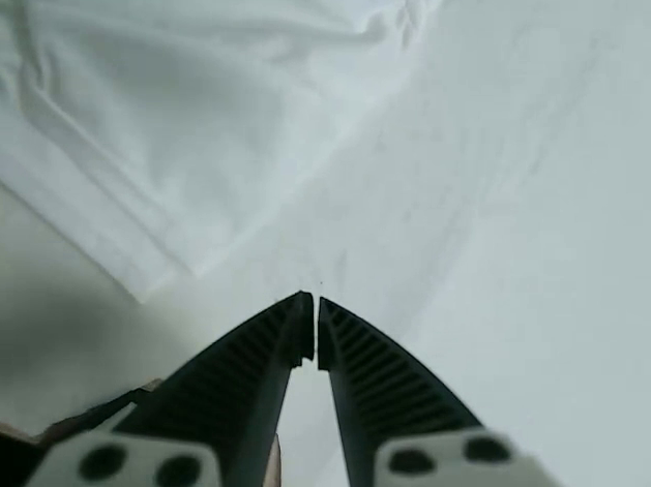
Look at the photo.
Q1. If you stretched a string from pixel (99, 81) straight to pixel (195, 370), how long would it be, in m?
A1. It comes to 0.166 meters.

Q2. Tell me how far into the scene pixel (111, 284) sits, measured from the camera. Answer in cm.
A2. That's 22.8 centimeters.

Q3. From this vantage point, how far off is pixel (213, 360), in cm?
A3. I'd estimate 10.4 centimeters.

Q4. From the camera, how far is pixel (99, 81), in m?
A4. It's roughly 0.212 meters from the lens.

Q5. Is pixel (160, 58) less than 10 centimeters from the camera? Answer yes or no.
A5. no

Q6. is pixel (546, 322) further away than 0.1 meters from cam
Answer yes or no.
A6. yes

